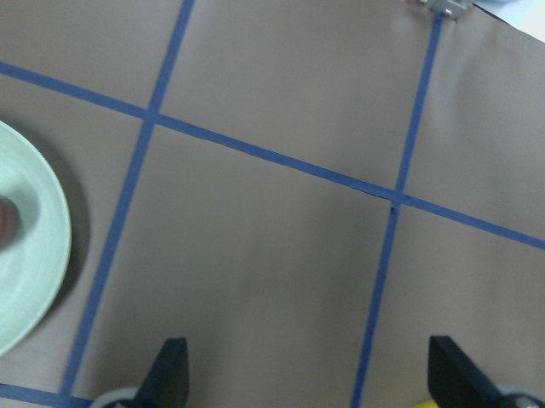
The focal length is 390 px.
How far away does the point at <230, 46> sit from the point where this was shot?
Answer:
approximately 37.1 centimeters
How far away does the point at <356, 156> sit from the point where this was shot?
Answer:
approximately 38.9 centimeters
How far away does the point at <530, 201> sit from the point where this was shot?
Answer:
approximately 43.3 centimeters
How far away does the point at <341, 205> sit from the point where this was shot?
Answer:
approximately 37.9 centimeters
How far away does the point at <221, 277> sit from the point where this was shot?
Answer:
approximately 34.5 centimeters
How far away does the point at <377, 29> sit from the point where this was shot?
Answer:
approximately 41.2 centimeters
What is the distance between the point at <230, 46> and the point at <530, 201>, measured point to point?
Answer:
approximately 36.1 centimeters
